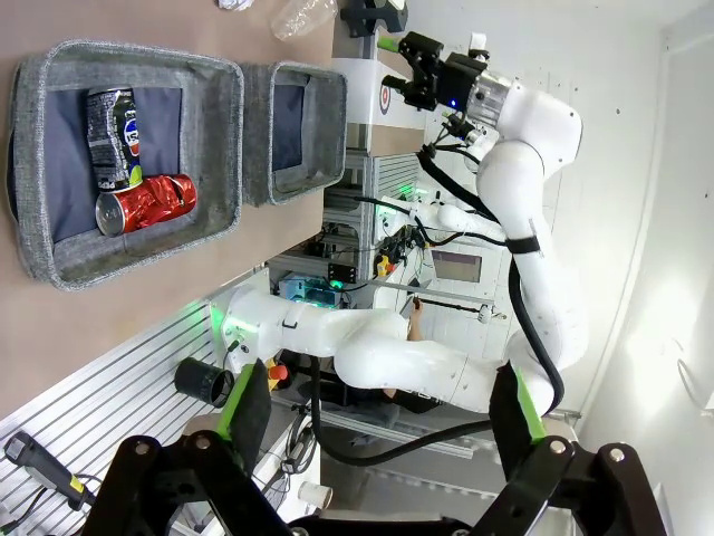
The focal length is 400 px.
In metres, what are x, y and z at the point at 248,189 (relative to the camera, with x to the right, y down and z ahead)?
(-0.172, -0.129, 0.596)

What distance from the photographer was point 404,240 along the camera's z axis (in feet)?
7.302

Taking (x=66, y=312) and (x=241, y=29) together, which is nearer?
(x=66, y=312)

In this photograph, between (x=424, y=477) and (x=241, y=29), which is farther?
(x=424, y=477)

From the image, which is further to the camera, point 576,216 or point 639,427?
point 576,216

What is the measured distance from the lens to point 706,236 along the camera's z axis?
1.840 meters

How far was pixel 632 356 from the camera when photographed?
267.4cm

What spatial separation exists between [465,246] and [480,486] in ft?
6.856

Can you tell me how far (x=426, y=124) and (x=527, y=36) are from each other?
119.5cm

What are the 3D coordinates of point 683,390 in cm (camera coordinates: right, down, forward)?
(195.1, 70.4, 181.9)

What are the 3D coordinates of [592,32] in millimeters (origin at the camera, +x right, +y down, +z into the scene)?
(1901, -1968, 2509)

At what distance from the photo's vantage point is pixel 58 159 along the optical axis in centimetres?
31.6

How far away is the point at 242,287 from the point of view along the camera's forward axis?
926 millimetres

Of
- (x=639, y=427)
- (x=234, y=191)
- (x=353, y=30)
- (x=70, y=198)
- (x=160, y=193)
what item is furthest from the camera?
(x=353, y=30)

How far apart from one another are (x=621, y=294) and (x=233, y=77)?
357.0 cm

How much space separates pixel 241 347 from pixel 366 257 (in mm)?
1133

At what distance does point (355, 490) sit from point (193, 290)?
2992 millimetres

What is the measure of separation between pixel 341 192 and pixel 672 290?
91.14 inches

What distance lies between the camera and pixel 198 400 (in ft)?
2.758

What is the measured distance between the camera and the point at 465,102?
55.2cm

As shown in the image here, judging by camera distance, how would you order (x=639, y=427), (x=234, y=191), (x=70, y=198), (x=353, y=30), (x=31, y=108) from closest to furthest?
(x=31, y=108)
(x=70, y=198)
(x=234, y=191)
(x=639, y=427)
(x=353, y=30)

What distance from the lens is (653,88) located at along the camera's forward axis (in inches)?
96.23

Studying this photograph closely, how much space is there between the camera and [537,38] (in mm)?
2709
